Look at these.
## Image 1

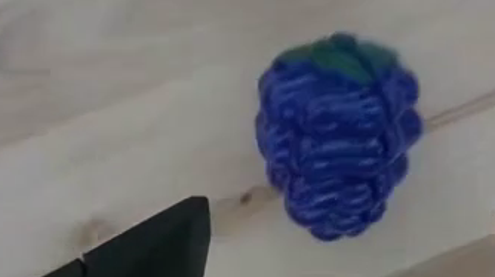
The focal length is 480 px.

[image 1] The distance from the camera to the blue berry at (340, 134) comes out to 12.5 cm.
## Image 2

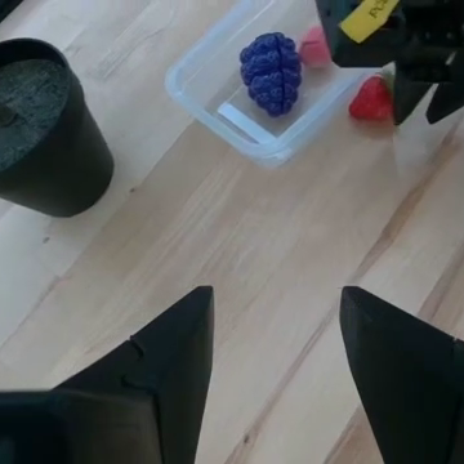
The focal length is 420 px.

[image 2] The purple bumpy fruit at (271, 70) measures 4.6 cm across.
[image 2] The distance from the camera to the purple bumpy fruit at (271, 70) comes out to 31.5 cm.
